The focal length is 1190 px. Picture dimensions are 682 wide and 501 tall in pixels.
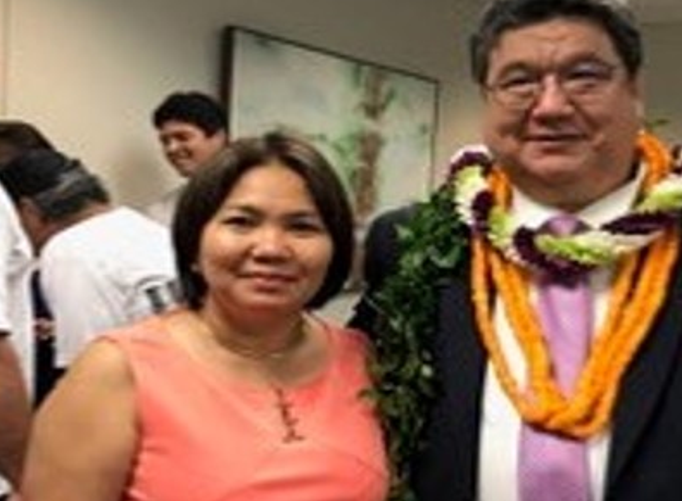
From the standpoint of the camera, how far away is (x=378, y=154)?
4.80 metres

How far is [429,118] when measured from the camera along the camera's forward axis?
5208 millimetres

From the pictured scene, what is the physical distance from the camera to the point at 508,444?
112 centimetres

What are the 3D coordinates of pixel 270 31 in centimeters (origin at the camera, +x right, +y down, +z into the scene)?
(-24, -75, 417)

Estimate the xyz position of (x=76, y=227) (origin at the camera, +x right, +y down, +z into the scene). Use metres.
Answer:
(-0.54, -0.05, 2.46)

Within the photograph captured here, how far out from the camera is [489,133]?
1.20m

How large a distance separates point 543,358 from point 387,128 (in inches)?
149

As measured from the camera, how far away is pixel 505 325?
3.85 feet

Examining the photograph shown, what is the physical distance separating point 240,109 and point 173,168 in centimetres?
41

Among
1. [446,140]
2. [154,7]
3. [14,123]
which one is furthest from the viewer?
[446,140]

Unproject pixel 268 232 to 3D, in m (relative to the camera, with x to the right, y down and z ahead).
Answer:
(-0.07, -0.02, 1.19)

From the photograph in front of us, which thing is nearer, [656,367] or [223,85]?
[656,367]

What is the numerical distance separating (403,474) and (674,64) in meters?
5.22

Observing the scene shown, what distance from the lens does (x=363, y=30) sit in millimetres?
4723

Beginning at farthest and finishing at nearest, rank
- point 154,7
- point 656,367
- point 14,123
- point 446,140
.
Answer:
point 446,140
point 154,7
point 14,123
point 656,367

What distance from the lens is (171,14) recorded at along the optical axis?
3742 mm

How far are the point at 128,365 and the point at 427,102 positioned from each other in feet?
13.6

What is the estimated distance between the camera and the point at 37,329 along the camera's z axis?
8.28ft

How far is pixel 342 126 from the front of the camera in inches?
178

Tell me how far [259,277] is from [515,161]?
0.28 meters

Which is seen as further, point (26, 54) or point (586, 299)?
point (26, 54)

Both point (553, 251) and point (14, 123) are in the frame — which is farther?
point (14, 123)

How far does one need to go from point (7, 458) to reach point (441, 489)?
732mm
